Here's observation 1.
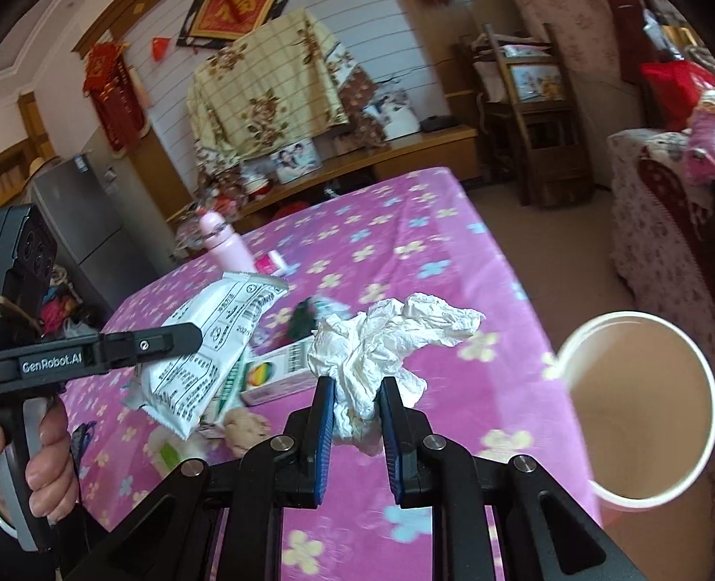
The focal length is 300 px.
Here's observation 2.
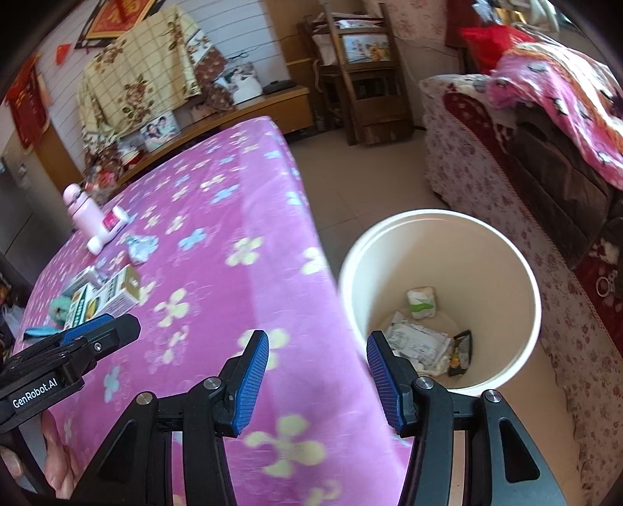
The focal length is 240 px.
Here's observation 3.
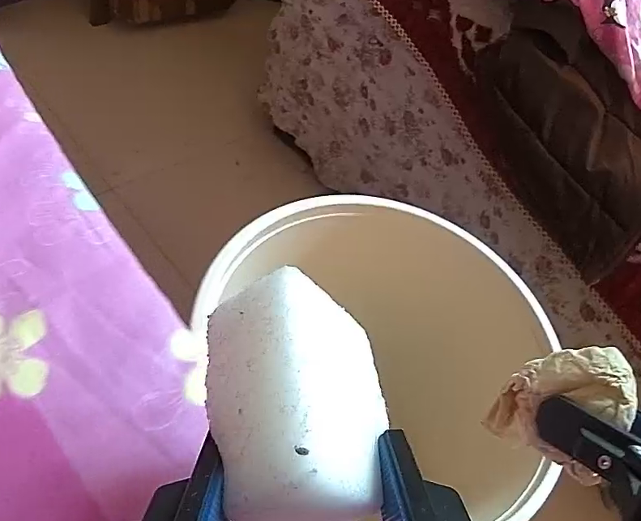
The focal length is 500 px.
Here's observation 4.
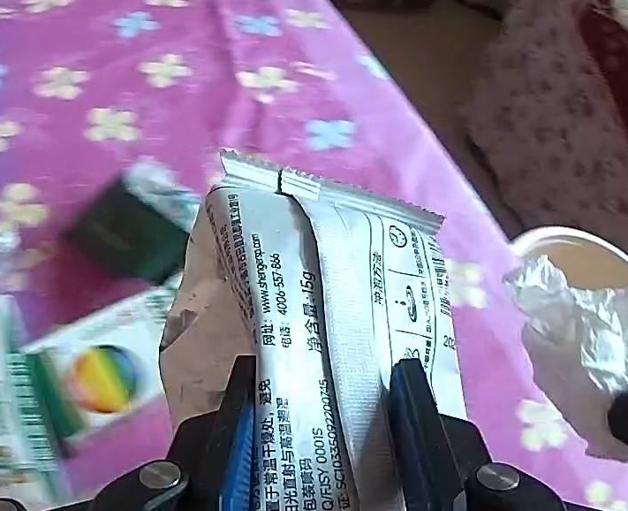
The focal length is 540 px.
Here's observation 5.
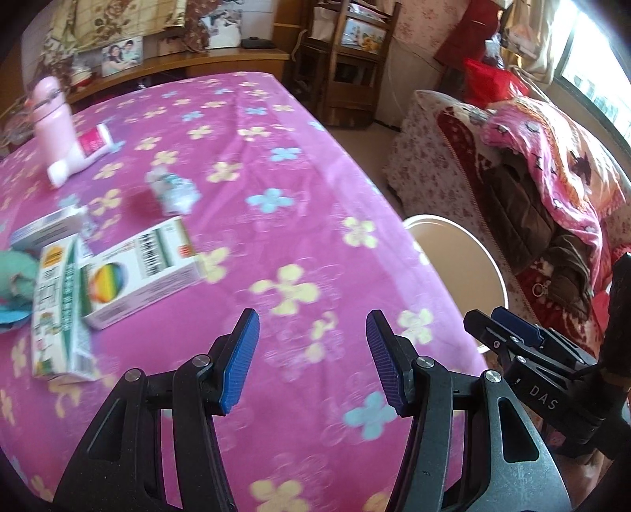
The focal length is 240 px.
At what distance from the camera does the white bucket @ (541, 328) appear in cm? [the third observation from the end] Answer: 35.1
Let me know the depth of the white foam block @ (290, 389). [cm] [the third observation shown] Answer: 9.9
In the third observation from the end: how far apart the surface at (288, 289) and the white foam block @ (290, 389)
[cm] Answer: 2.6
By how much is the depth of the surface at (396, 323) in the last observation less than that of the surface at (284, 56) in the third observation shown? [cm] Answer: 66.9
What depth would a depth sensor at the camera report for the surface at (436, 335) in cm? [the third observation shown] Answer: 44.5
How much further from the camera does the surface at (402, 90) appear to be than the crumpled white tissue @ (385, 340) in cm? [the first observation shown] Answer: 125.3
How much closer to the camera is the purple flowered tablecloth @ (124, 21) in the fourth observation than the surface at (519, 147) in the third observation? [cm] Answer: 8.1
